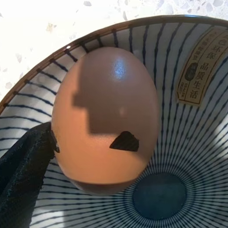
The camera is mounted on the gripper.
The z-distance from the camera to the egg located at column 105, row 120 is 9 cm.
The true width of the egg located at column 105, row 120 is 4 cm.
